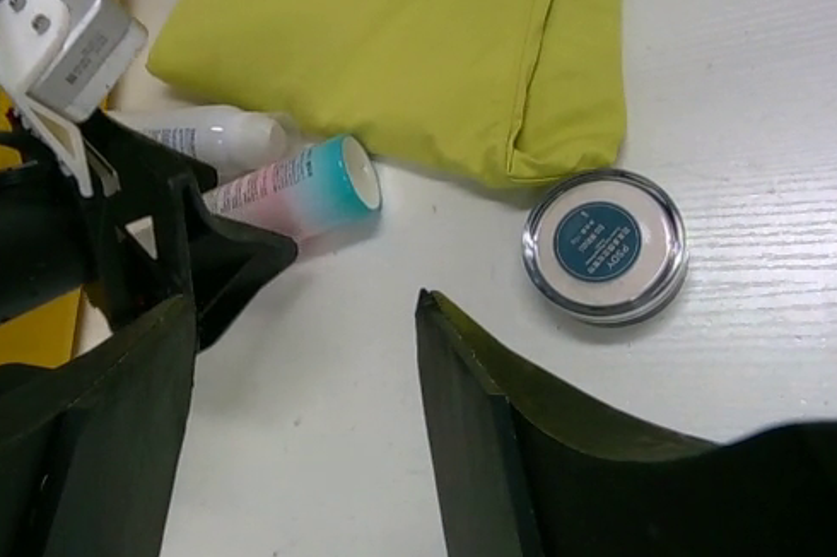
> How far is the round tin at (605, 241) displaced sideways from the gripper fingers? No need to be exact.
12 centimetres right
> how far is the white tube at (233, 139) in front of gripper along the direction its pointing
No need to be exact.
20 centimetres
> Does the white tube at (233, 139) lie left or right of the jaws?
left
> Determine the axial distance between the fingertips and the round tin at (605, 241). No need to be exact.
9 centimetres
